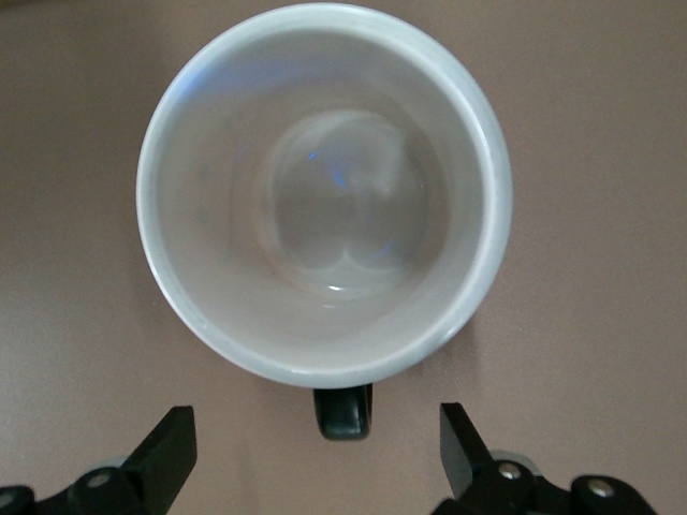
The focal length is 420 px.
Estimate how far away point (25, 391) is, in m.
0.212
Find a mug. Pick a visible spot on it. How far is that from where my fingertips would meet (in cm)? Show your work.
Where the fingertips would meet: pixel (318, 410), depth ≈ 16.4 cm
Mug: pixel (325, 193), depth ≈ 18.9 cm
Forward = object depth - fingertip depth = 18.9 - 16.4 = 2.5 cm
Right of the fingertips ≈ 0.2 cm
Down from the fingertips ≈ -8.9 cm
Total distance = √(forward² + right² + down²) = √(2.5² + 0.2² + (-8.9)²) = 9.2 cm
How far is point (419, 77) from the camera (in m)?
0.108
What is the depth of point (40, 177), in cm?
19.9
